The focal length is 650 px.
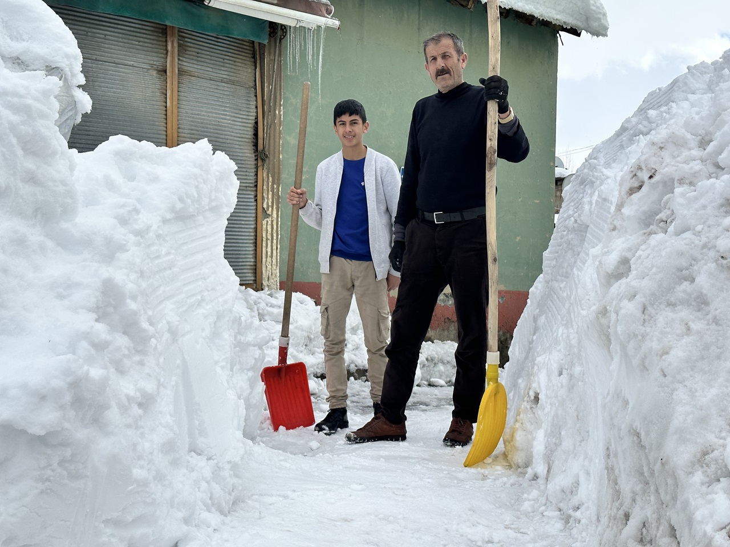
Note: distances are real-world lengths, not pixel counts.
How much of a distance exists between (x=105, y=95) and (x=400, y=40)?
327cm

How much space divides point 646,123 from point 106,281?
2.35m

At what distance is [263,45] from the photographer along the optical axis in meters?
6.33

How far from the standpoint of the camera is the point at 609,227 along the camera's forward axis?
203 centimetres

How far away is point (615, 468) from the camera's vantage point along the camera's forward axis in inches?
65.4

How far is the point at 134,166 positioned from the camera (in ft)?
7.33

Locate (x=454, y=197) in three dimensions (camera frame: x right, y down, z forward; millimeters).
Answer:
(454, -385, 3301)

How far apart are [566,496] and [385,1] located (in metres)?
6.16

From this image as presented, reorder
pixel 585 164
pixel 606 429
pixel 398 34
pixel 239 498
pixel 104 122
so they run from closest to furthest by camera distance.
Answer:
pixel 606 429 → pixel 239 498 → pixel 585 164 → pixel 104 122 → pixel 398 34

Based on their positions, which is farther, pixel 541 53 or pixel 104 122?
pixel 541 53

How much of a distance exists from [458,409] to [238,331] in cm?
121

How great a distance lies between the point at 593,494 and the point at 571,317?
33.2 inches

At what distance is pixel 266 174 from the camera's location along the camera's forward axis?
252 inches

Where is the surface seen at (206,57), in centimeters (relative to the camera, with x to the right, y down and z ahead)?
(-148, -202, 610)

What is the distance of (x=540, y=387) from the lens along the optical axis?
2795 mm

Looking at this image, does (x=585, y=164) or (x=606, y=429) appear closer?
(x=606, y=429)

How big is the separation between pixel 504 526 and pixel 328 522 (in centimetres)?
59

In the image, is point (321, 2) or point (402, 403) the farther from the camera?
point (321, 2)

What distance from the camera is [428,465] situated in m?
2.89

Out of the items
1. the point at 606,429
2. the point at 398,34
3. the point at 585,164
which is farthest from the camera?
the point at 398,34

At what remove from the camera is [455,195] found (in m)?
3.30

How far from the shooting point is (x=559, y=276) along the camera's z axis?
3.10 m

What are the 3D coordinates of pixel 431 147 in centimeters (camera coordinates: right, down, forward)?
(35, -66, 340)
